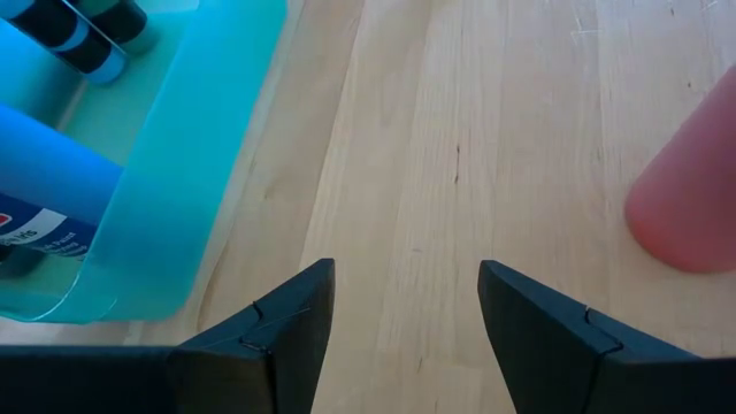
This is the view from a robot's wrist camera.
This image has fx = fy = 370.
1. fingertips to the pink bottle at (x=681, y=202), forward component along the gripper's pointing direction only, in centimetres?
2.1 cm
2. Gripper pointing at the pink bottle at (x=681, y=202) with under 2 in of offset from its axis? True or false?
False
